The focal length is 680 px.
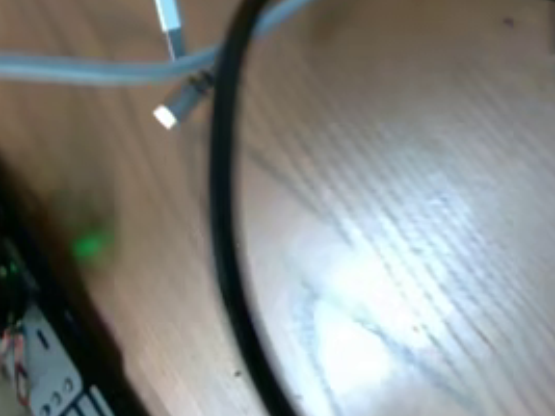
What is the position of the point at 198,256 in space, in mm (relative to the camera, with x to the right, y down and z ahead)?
(-48, 29, 403)

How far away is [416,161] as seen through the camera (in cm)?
31.5

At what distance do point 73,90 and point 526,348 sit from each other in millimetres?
313

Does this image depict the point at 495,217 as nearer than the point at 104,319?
Yes

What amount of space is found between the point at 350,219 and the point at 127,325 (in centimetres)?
19.0

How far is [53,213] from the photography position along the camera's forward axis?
0.48 meters

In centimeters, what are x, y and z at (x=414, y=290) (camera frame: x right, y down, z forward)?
(6.5, 3.8, 32.8)

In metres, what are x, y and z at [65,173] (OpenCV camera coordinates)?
(-0.148, -0.024, 0.461)

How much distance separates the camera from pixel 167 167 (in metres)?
0.41

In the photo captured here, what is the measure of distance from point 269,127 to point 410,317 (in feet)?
0.39

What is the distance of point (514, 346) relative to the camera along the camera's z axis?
30.6 centimetres

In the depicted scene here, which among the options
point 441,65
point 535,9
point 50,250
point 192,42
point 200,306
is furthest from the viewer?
point 50,250

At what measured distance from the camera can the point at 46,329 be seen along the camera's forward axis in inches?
17.88

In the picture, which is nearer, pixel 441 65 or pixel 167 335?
pixel 441 65

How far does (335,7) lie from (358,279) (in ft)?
0.44

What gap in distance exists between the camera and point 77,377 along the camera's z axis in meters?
0.45

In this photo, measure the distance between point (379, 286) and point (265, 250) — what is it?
6.9 cm

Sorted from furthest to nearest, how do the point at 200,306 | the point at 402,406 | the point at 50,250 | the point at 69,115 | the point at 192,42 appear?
1. the point at 50,250
2. the point at 69,115
3. the point at 200,306
4. the point at 192,42
5. the point at 402,406

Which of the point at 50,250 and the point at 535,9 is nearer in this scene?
the point at 535,9

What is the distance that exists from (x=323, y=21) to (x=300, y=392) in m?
0.20

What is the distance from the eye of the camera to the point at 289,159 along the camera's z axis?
35.4cm

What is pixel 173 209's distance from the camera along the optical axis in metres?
0.41

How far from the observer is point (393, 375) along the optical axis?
34.3 centimetres
